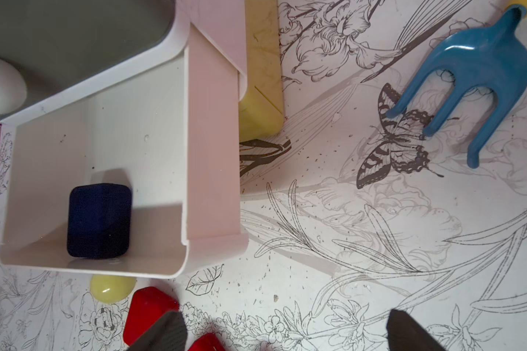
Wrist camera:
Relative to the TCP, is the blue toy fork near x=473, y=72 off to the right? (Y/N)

Y

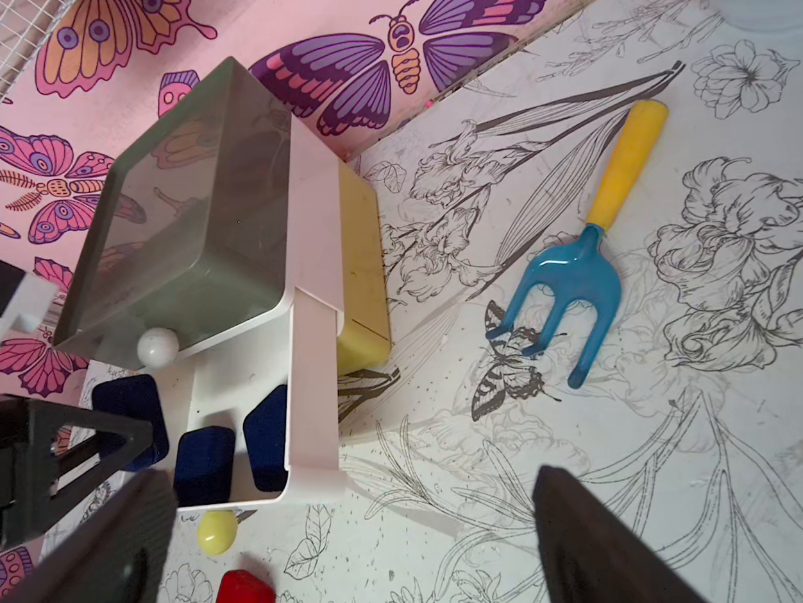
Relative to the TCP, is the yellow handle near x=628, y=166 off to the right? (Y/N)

Y

